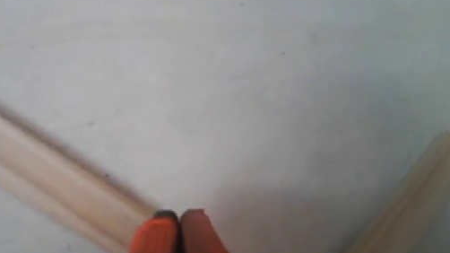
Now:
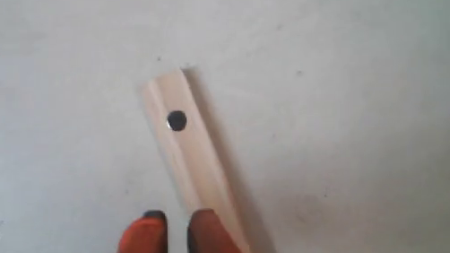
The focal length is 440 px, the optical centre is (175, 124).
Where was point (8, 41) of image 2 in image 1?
out of view
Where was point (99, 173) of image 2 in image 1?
out of view
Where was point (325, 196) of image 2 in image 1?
out of view
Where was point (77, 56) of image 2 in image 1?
out of view
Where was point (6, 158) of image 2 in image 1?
out of view
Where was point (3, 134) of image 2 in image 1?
out of view
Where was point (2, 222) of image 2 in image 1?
out of view
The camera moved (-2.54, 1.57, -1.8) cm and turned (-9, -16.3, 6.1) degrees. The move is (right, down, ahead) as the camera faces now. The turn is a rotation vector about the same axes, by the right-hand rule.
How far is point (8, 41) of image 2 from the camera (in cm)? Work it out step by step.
Same point in image 1: out of view, so can't triangulate
Depth by eye ≈ 16.6 cm
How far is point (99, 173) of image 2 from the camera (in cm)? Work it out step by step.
Same point in image 1: out of view, so can't triangulate
Depth by eye ≈ 16.4 cm
